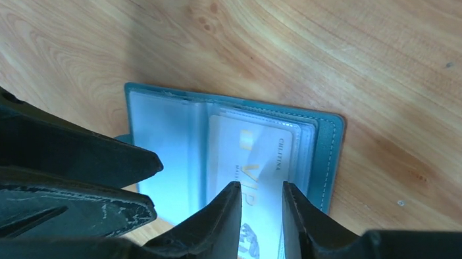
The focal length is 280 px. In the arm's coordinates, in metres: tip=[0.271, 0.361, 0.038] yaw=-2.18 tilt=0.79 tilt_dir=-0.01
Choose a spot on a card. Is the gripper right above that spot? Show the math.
Card: pixel (249, 146)
Going straight down, the gripper lands at: (263, 182)
Offset right in the picture ≈ -0.008 m
Offset up in the picture ≈ 0.021 m
Picture right, in the arm's axes = (cos(yaw), sin(yaw)) = (cos(-2.18), sin(-2.18)) = (-0.572, -0.820)
Picture up, in the arm's axes = (-sin(yaw), cos(yaw)) = (0.820, -0.572)
Move = offset right * picture right + offset up * picture up = -0.008 * (-0.572, -0.820) + 0.021 * (0.820, -0.572) = (0.022, -0.005) m
Goal = tip + move = (0.271, 0.361) + (0.022, -0.005) = (0.293, 0.356) m
Distance to move = sqrt(0.022^2 + (-0.005)^2) = 0.023 m
Lined up (within 0.02 m)? 0.023 >= 0.02, so no
